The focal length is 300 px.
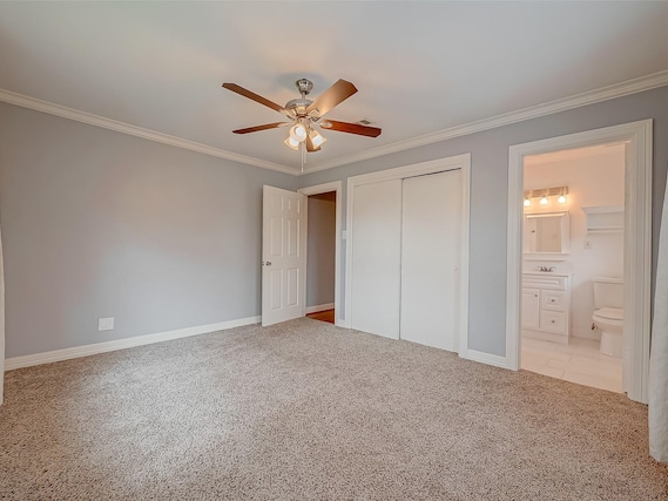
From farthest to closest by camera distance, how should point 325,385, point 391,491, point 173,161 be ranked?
point 173,161, point 325,385, point 391,491

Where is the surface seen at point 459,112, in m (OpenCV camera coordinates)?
(1.17, -1.29, 2.72)

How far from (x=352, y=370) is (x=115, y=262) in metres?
2.72

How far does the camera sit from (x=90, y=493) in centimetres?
138

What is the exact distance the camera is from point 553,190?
13.0 ft

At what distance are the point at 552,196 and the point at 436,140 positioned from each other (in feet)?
6.82

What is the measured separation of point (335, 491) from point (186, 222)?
333 cm

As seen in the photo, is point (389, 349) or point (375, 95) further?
point (389, 349)

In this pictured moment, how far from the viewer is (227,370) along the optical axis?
2.74 m

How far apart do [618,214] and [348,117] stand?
11.7 feet

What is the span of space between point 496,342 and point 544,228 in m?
2.21

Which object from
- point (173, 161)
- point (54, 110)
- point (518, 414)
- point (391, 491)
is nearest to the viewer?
point (391, 491)

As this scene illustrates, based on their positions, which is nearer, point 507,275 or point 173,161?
point 507,275

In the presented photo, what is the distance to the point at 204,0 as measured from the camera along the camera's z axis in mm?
1583

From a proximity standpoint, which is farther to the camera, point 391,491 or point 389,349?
point 389,349

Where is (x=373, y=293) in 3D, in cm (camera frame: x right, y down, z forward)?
(54, 57, 393)

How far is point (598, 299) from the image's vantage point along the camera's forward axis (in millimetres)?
3608

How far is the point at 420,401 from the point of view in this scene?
215cm

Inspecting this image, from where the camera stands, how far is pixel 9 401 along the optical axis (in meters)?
2.18

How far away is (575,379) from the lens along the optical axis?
2.56 m

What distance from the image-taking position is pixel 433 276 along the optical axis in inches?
133

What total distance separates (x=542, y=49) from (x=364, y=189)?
2.40 meters

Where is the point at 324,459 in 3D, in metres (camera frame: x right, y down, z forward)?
(-0.04, 1.10, 1.57)
